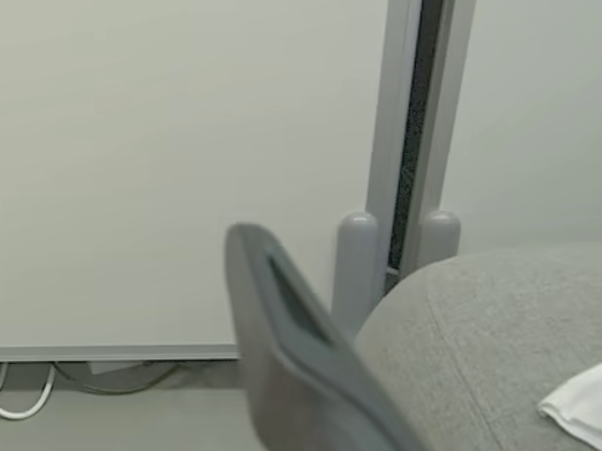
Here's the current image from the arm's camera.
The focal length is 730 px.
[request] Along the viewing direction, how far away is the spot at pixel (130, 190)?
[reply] About 72.3 cm.
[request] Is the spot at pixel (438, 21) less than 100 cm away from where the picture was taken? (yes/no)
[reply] Yes.
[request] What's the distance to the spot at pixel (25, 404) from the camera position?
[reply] About 81.5 cm.
